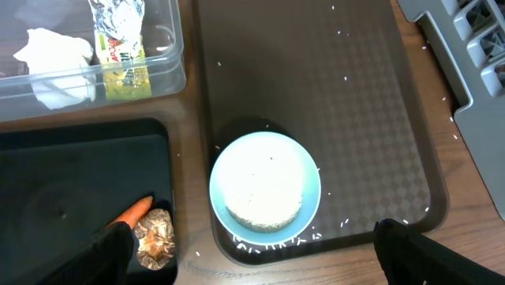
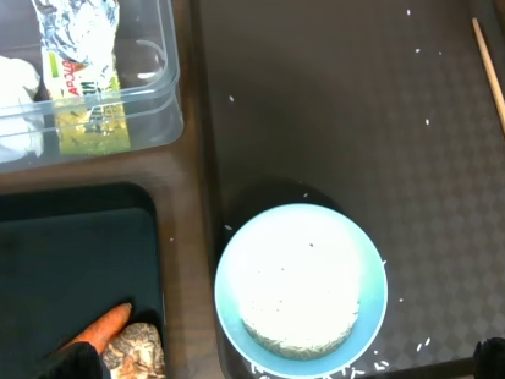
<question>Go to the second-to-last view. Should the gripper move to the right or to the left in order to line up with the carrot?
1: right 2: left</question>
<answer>2</answer>
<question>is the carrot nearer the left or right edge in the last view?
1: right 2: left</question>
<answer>2</answer>
